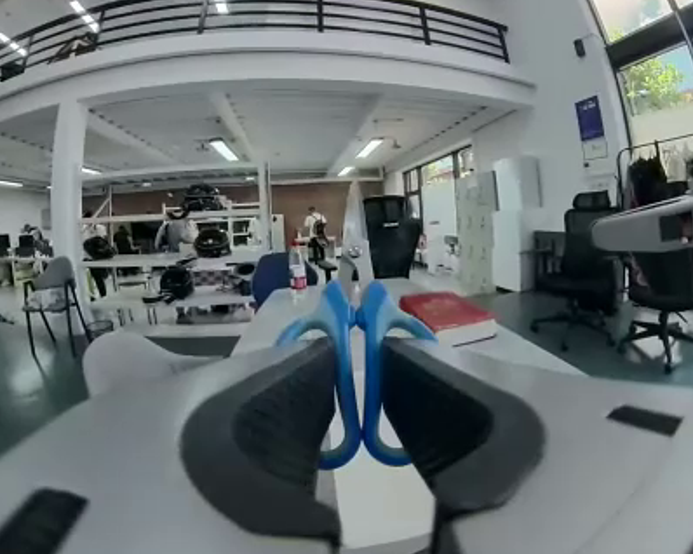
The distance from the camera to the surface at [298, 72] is 1.91 meters.
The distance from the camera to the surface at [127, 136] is 2.95 meters.
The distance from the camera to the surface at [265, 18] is 1.86 meters.
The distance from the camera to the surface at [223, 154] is 3.69 meters.
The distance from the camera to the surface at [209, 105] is 2.62 meters.
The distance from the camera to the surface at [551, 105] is 2.20 meters.
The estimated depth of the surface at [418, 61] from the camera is 2.04 meters.
